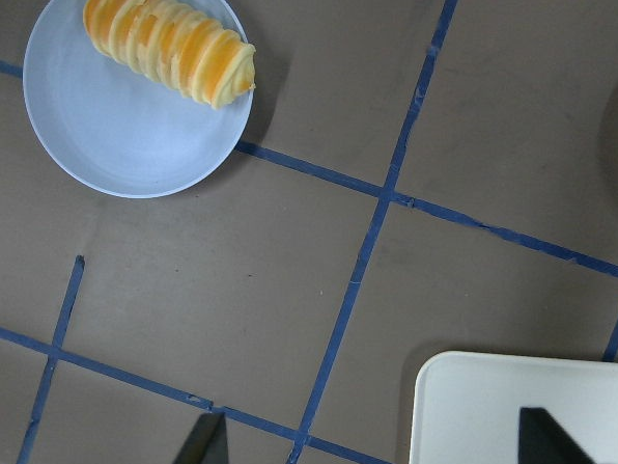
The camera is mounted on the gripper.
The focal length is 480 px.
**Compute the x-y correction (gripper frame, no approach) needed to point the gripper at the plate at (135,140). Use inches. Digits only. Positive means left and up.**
[+7.5, +4.9]

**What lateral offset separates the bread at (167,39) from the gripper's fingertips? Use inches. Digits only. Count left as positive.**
+5.6

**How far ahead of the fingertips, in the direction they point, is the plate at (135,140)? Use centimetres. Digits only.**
27.8

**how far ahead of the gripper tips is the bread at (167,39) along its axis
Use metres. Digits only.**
0.229

